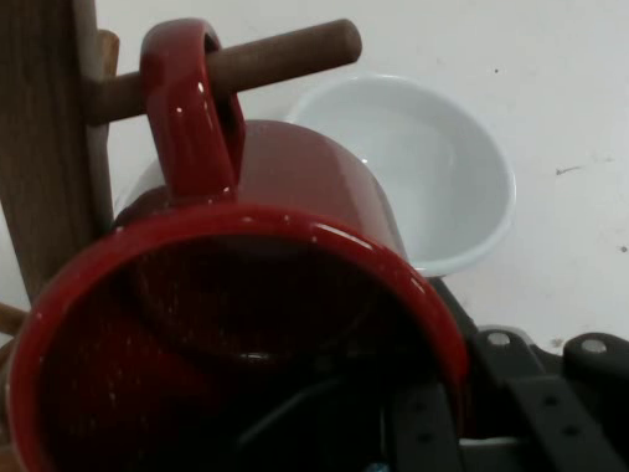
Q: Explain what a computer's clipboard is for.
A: It temporarily holds copied or cut content so that it can be pasted elsewhere.
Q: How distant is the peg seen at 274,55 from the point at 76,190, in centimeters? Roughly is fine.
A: Approximately 6 centimetres
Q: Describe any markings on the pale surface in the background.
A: It has a few small dark specks and scuff marks scattered on the right side.
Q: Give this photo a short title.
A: Red mug hanging on a wooden peg
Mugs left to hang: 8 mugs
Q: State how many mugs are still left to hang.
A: 8 mugs
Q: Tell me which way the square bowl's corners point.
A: The bowl is round rather than square, so it has no corners.
